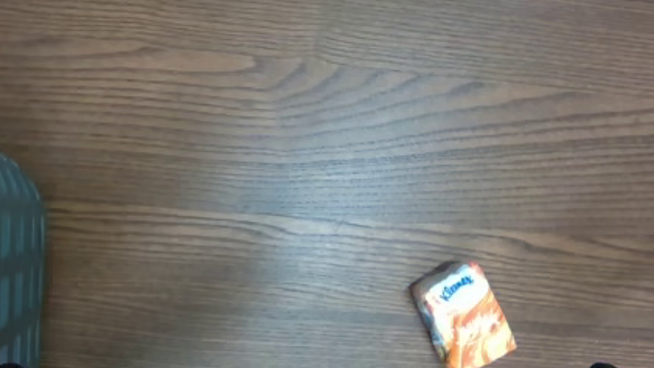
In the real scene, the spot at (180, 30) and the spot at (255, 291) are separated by 21.0 centimetres, point to point.
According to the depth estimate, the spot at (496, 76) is 43.3 centimetres from the camera.
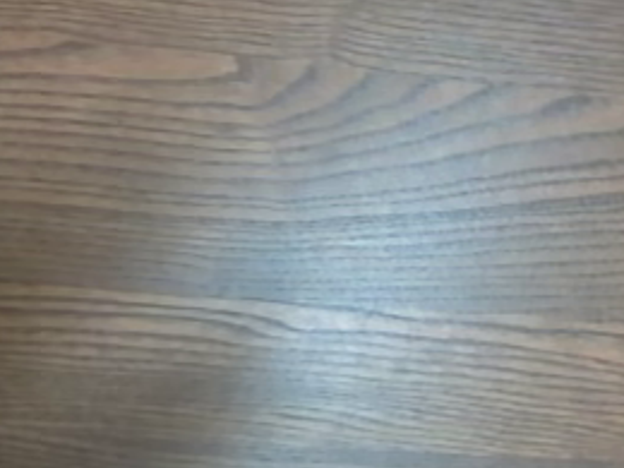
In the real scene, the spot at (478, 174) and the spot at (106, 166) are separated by 19.0 centimetres, point to point.
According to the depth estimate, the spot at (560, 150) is 42.1 centimetres from the camera.
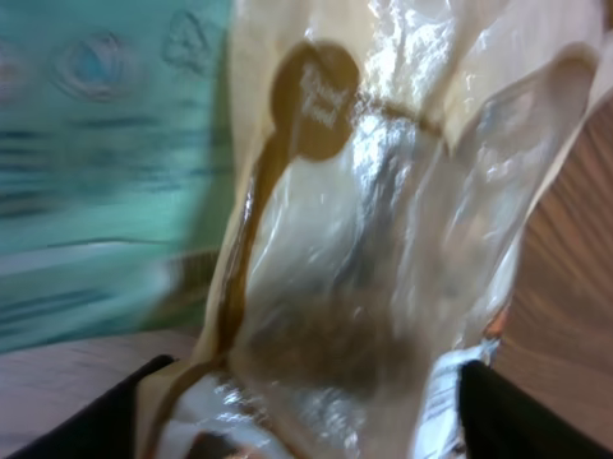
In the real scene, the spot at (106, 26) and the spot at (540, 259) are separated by 18.3 centimetres, point to point.
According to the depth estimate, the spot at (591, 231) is 18.9 centimetres from the camera.
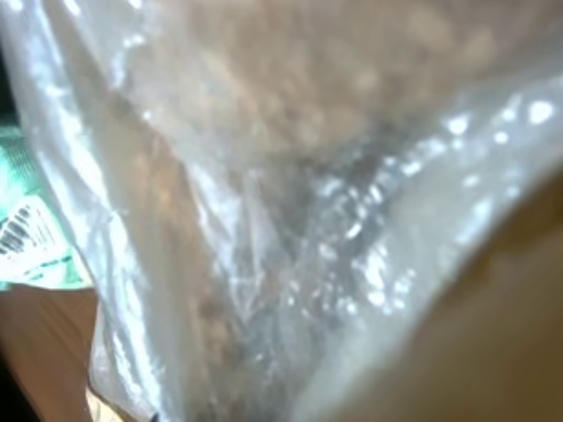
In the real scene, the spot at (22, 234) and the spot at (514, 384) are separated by 12.7 centimetres, point to point.
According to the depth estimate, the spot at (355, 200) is 9.2 centimetres from the camera.
